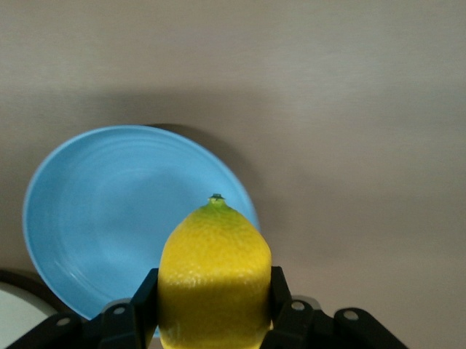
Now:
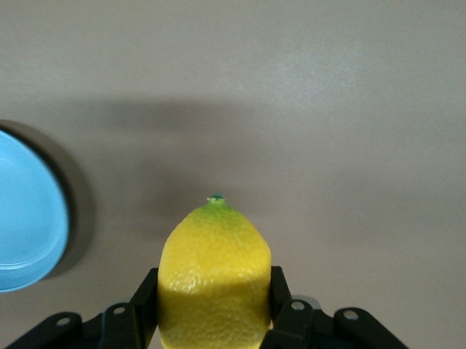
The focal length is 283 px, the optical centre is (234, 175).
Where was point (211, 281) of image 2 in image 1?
moved
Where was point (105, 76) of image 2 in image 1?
[314, 63]
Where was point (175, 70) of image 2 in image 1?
[410, 52]
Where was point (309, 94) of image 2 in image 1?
out of view
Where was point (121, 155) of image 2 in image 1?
[320, 166]
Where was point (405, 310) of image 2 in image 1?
out of view
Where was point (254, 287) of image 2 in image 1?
moved
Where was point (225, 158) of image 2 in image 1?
[455, 165]
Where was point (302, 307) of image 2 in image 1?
on the gripper
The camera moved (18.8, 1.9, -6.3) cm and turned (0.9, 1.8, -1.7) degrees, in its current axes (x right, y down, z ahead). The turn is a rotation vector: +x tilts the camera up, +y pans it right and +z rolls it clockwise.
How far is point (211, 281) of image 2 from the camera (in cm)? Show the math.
In image 1: it moved, so can't triangulate
Estimated depth ≈ 11.9 cm
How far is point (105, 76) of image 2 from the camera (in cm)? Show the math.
In image 1: (314, 63)
Lens distortion: small
With the camera's turn undone = (314, 63) rotated by (-0.9, -1.8, 1.7) degrees = (307, 71)
Shift in x = 307 − 105 = 202 px
Pixels from centre = 307 − 234 = 73 px
Depth = (focal length × move right − pixels from centre × move ahead) / shift = (283 × 18.8 − 73 × (-6.3)) / 202 = (5320.4 − (-459.9)) / 202 = 5780.3 / 202 = 28.6 cm
